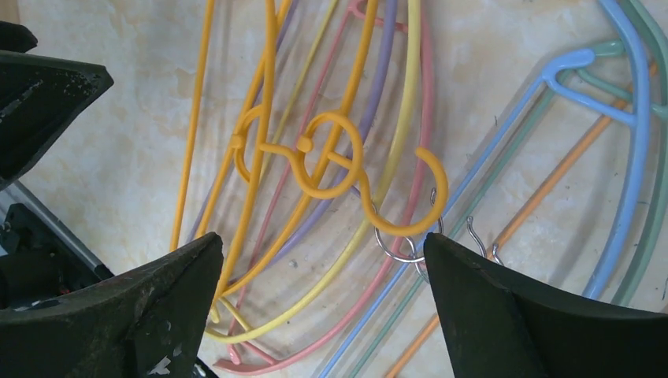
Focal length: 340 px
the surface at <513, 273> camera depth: 98 mm.
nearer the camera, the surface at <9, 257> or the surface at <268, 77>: The surface at <268, 77>.
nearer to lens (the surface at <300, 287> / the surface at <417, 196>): The surface at <417, 196>.
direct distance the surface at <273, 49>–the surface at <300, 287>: 207 mm.
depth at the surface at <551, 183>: 237 mm.
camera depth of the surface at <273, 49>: 270 mm.
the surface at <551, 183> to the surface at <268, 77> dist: 220 mm.
